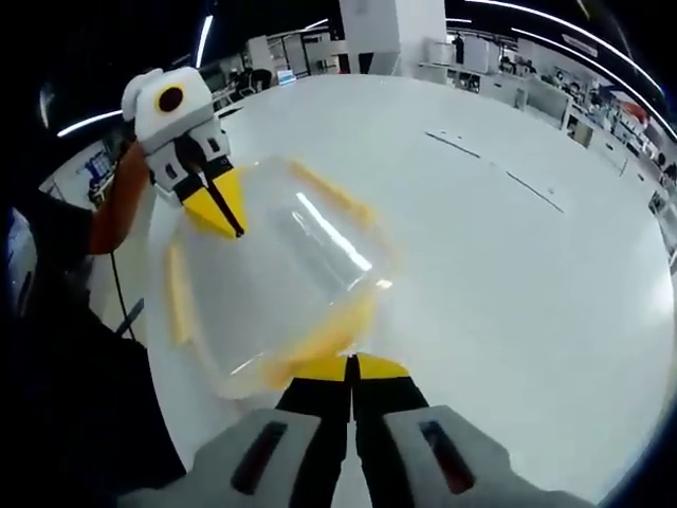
Tell me how far it is between the point at (447, 349) and the white bench seen at (508, 286). I need it in centimeters. Round it. Reply in plain English.
Answer:
About 9 cm, straight-line.
How far does the point at (499, 298) lie from the point of view of this shot (centimeters)? Round it. Reply in plain English.
Answer:
Estimated at 17 cm.
Could you check which is nearer to the camera, the point at (447, 349) or the point at (328, 212)? Reply in plain English.
Answer:
The point at (447, 349) is the nearer one.
What is the depth value of the white bench seen at (508, 286) (centimeters)? Round it. Reply in plain English.
Answer:
Maybe 18 cm.
